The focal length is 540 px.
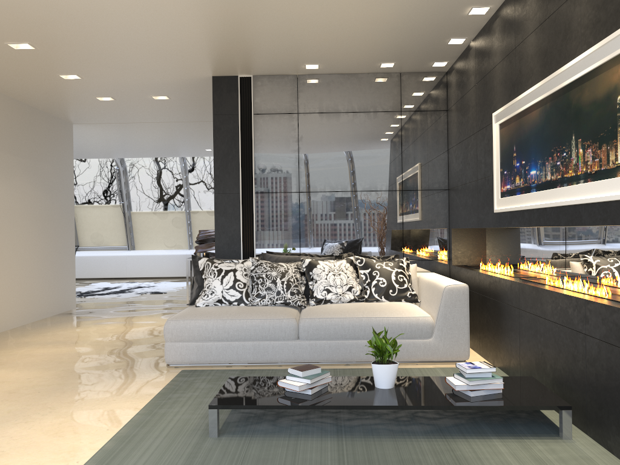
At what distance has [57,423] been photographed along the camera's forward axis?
330 cm

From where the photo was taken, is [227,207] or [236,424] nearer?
[236,424]

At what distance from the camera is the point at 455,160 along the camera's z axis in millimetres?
5630

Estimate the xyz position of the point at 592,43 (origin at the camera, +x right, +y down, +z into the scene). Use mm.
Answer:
(1487, -993, 2826)

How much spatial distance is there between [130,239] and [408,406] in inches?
479

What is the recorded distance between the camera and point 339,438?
2955 mm

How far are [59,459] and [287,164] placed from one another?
3.87m

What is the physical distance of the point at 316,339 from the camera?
458cm

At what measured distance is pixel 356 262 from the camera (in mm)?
5506

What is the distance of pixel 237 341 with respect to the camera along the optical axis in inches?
181

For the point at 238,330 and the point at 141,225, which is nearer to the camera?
the point at 238,330

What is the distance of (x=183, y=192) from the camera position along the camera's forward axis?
13433 mm

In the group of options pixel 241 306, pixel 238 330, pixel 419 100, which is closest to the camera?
pixel 238 330

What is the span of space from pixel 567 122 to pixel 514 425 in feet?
5.84

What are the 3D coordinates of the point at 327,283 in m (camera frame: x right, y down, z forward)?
(0.17, 0.49, 5.18)

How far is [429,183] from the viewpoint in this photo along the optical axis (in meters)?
5.95

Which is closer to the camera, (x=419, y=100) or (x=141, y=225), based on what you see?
(x=419, y=100)

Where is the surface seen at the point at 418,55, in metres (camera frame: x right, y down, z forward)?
(1.08, -1.78, 5.38)

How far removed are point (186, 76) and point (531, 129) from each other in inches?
152

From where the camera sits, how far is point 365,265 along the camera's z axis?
5.41 metres

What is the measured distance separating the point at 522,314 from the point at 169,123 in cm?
644

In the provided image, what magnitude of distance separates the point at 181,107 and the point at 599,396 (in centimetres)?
625

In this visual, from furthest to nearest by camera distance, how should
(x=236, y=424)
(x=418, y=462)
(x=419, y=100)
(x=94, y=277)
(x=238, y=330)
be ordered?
(x=94, y=277) > (x=419, y=100) > (x=238, y=330) > (x=236, y=424) > (x=418, y=462)
